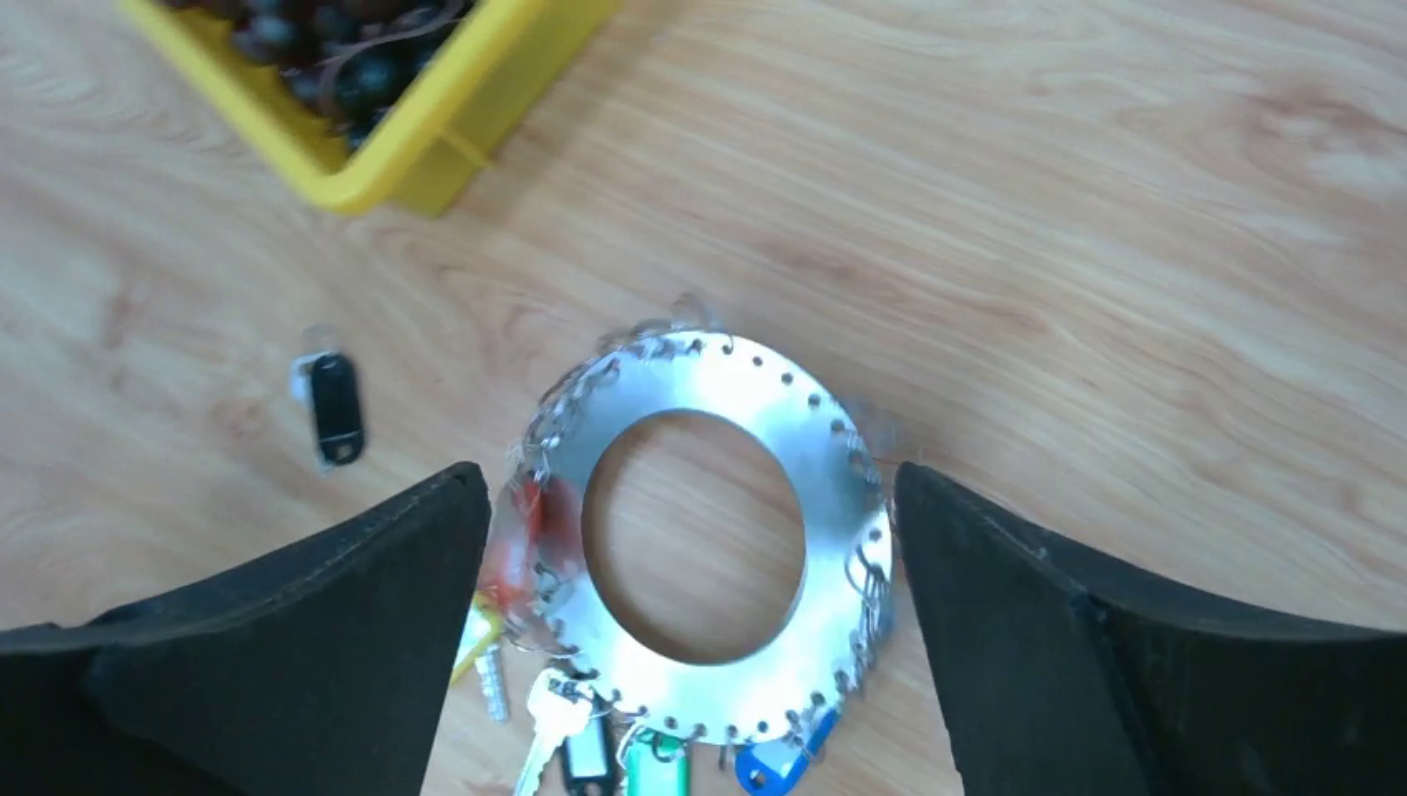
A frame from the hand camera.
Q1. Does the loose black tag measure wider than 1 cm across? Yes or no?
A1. Yes

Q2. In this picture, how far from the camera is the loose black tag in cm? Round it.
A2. About 30 cm

